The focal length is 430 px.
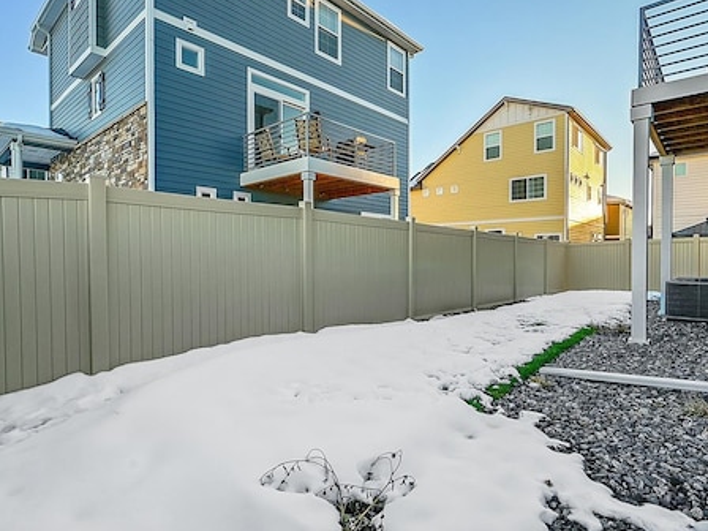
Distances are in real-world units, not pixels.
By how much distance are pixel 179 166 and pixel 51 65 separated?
24.4ft

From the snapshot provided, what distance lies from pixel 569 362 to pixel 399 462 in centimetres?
287

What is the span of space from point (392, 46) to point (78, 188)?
1145 centimetres

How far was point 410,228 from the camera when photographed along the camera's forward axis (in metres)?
6.67

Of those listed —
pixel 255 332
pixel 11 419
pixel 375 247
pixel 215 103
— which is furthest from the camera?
pixel 215 103

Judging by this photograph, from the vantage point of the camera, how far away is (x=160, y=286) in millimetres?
3731

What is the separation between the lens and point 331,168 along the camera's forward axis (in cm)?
851

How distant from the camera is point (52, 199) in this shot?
3103 mm

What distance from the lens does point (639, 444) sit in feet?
8.00

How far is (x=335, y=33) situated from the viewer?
11.0 m

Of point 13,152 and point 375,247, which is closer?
point 375,247

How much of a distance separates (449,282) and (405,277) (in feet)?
4.64

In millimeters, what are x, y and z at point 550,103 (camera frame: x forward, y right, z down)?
(15899, 7366, -6072)

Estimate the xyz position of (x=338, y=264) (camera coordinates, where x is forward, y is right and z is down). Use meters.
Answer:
(5.49, -0.19, -0.01)

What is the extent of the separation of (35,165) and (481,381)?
1320 cm

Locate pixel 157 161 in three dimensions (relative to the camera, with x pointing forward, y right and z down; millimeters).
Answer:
(7707, -3572, -1881)

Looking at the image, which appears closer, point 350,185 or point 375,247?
point 375,247

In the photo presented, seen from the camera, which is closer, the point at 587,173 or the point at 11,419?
the point at 11,419

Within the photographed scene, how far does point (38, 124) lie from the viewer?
11936 mm

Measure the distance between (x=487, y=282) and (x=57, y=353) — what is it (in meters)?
7.67

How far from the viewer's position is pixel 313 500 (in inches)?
72.4

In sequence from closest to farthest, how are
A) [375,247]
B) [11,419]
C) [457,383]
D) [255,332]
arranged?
[11,419], [457,383], [255,332], [375,247]

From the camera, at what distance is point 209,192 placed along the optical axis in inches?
337
